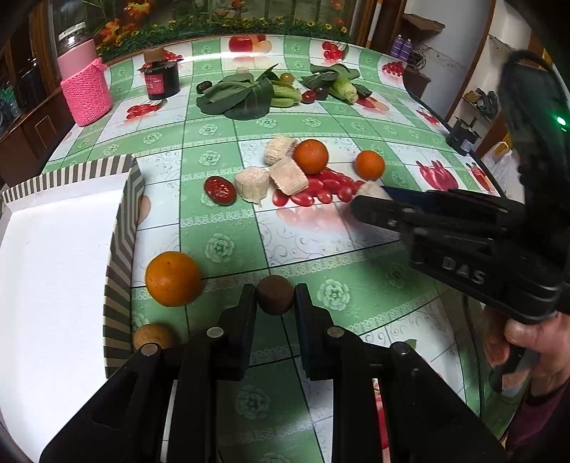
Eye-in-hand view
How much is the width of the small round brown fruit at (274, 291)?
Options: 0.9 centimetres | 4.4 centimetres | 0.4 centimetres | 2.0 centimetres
2.0 centimetres
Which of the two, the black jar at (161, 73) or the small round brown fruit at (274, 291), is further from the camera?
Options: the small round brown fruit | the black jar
the black jar
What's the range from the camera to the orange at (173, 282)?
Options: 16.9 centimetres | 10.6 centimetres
10.6 centimetres
